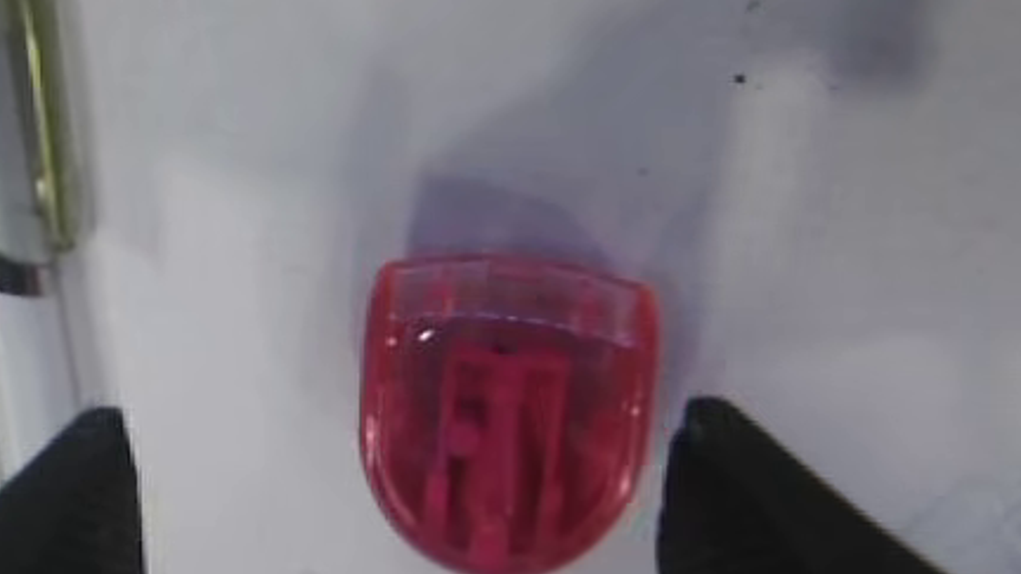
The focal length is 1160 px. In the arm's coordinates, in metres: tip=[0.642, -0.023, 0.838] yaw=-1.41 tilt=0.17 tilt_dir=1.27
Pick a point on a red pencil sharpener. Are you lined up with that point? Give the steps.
Red pencil sharpener: pixel (506, 367)
Where the gripper would land: (417, 332)
Gap right in the picture ≈ 0.011 m
Gap up in the picture ≈ -0.004 m
Picture right, in the arm's axes = (cos(yaw), sin(yaw)) = (cos(-1.41), sin(-1.41)) = (0.160, -0.987)
Picture up, in the arm's axes = (-sin(yaw), cos(yaw)) = (0.987, 0.160)
Move = gap right * picture right + gap up * picture up = 0.011 * (0.160, -0.987) + (-0.004) * (0.987, 0.160) = (-0.002, -0.011) m
Target = tip + move = (0.642, -0.023) + (-0.002, -0.011) = (0.640, -0.034) m
Distance to move = sqrt((-0.002)^2 + (-0.011)^2) = 0.011 m
Lined up (within 0.02 m)? 0.011 < 0.02, so yes
